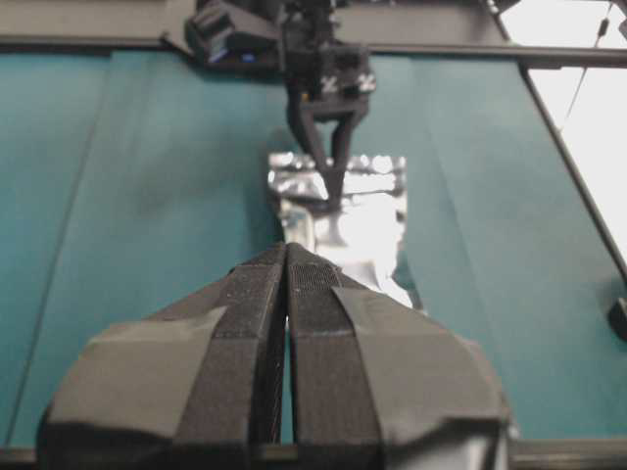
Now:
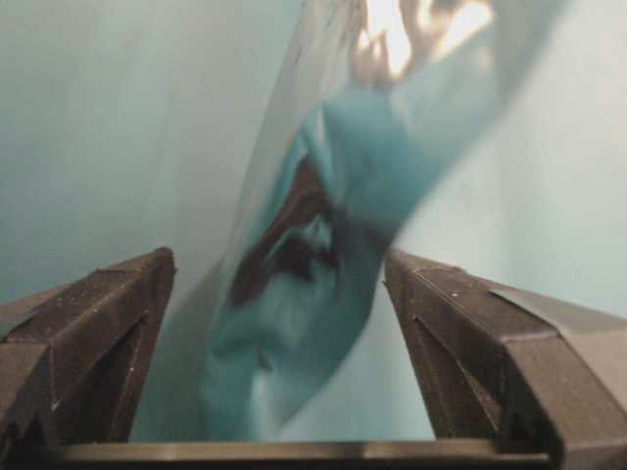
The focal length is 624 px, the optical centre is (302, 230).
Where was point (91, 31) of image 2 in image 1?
[126, 251]
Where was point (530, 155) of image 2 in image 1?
[369, 271]
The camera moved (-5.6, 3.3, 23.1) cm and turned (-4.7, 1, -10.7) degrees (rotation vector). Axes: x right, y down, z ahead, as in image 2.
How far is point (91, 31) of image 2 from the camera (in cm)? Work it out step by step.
Match in image 1: (126, 251)
Lens distortion: small
Without the rotation = (126, 251) rotated by (4.7, -1, 10.7) degrees = (118, 166)
Parallax in y = 166 - 31 = 135 px
Pixels from centre = 166 - 230 = -64 px
Depth = (focal length * move down - pixels from centre * move ahead) / parallax = (624 * 3.3 - (-64) * 23.1) / 135 = (2059.2 - (-1478.4)) / 135 = 3537.6 / 135 = 26.2 cm
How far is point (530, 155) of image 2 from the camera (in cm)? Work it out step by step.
Match in image 1: (369, 271)
Lens distortion: small
Without the rotation = (369, 271) rotated by (4.7, -1, 10.7) degrees = (354, 231)
Parallax in x = 354 - 530 = -176 px
Pixels from centre = 354 - 302 = 52 px
Depth = (focal length * move right - pixels from centre * move ahead) / parallax = (624 * (-5.6) - 52 * 23.1) / (-176) = (-3494.4 - 1201.2) / (-176) = -4695.6 / (-176) = 26.7 cm
